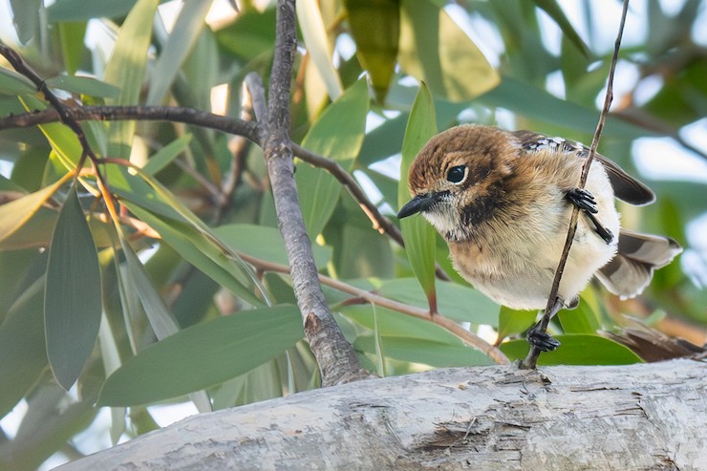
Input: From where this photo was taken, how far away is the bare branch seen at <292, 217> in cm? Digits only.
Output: 34.3
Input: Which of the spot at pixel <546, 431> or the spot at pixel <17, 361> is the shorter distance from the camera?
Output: spot at pixel <546, 431>
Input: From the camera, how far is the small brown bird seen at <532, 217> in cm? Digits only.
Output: 36.0
